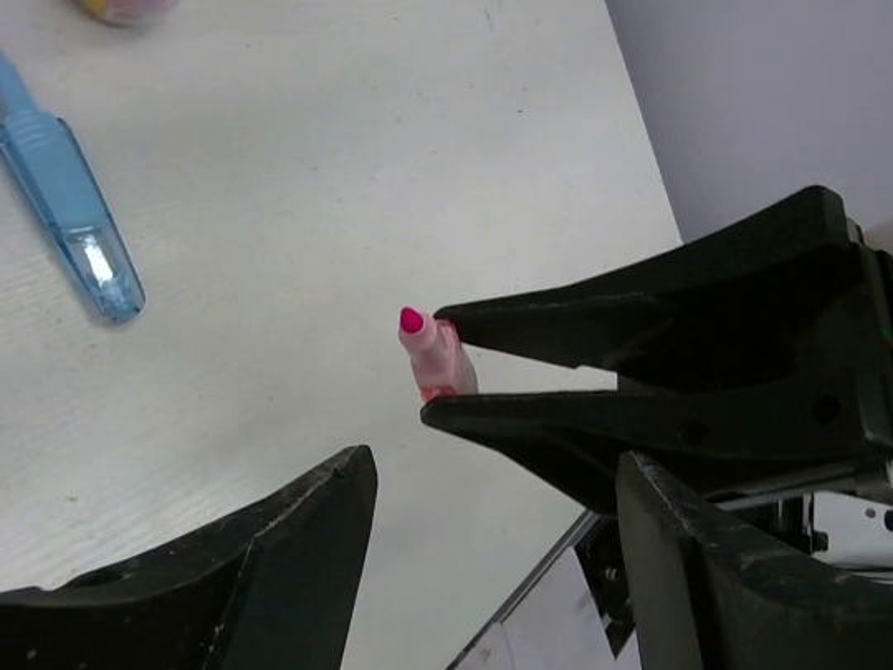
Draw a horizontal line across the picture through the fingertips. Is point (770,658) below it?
yes
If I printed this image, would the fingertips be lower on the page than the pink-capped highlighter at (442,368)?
yes
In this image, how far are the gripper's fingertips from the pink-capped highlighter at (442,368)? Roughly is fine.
5 cm
